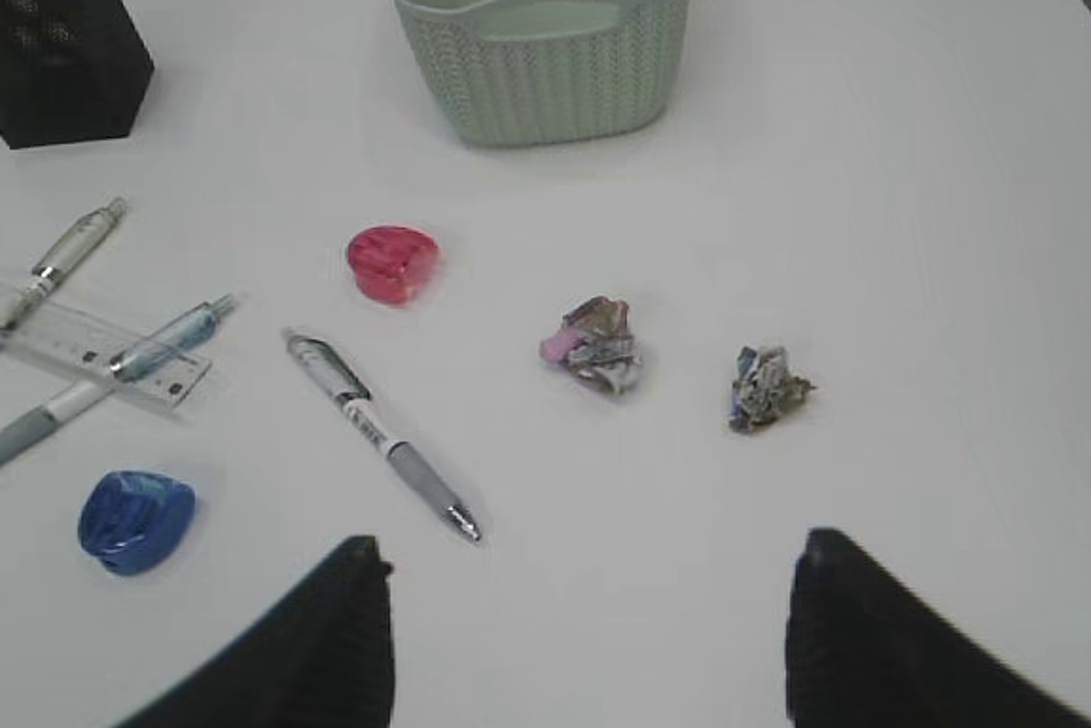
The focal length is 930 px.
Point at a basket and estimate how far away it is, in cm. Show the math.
Pixel: (546, 44)
Edges: (411, 45), (680, 45)
Size in the image = 680 - 411 = 269 px
Actual size ≈ 13.4 cm
Depth = focal length · actual size / size in the image = 930 · 13.4 / 269 = 46.3 cm
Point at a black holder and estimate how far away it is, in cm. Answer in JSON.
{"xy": [67, 57], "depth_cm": 49.9}
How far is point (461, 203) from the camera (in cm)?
48.8
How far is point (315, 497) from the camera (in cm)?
38.5
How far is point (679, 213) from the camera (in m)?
0.472
